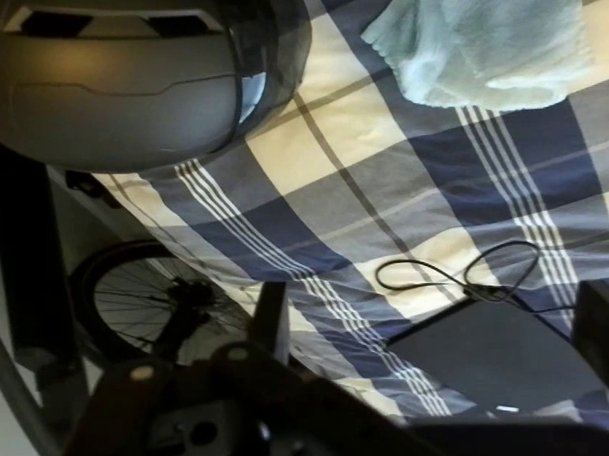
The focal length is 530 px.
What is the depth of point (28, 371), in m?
0.98
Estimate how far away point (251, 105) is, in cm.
48.1
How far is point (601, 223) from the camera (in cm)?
62.9
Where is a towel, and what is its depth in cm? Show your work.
Position in the image: (478, 36)
Opposite edges: (374, 48), (584, 29)
Size in the image = √((584 - 374)² + (48 - 29)²) = 211 px
True size ≈ 17.7 cm
Distance from the camera = focal length × true size / size in the image = 530 × 17.7 / 211 = 44.5 cm
